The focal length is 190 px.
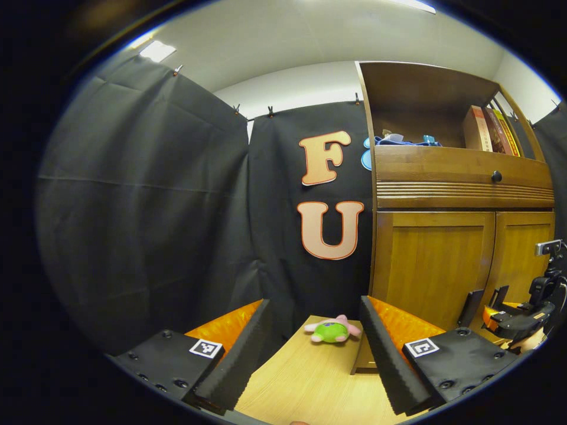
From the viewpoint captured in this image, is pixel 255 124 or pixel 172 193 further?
pixel 255 124

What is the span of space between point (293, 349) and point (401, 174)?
0.756 m

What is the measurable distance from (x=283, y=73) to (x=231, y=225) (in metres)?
1.563

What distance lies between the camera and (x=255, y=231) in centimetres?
102.1

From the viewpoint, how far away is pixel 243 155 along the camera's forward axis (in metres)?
1.091

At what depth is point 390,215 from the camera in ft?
1.040

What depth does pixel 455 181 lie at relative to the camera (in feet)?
0.829

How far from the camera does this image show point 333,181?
878 mm

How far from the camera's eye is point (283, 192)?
3.347 ft

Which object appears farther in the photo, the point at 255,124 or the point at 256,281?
the point at 255,124

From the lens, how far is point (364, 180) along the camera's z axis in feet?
2.627

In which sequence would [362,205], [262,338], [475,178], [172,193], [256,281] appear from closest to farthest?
[262,338]
[475,178]
[172,193]
[362,205]
[256,281]

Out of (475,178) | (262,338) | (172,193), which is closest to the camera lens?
(262,338)

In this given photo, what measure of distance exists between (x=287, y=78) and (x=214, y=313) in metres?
1.929

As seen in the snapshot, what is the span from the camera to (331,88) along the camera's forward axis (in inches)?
41.66

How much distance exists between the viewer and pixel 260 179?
1069 millimetres

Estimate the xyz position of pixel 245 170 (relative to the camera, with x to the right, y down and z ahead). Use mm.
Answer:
(-231, -280, 1078)

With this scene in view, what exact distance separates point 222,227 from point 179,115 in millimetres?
640

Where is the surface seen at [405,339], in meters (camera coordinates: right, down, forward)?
(0.061, 0.080, 0.063)

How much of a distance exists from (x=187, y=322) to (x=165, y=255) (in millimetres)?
324

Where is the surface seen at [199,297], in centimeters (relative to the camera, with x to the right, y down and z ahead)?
(-37.0, 39.7, 66.7)

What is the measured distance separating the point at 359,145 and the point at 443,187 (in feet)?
2.159

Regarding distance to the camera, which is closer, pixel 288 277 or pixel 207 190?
pixel 207 190
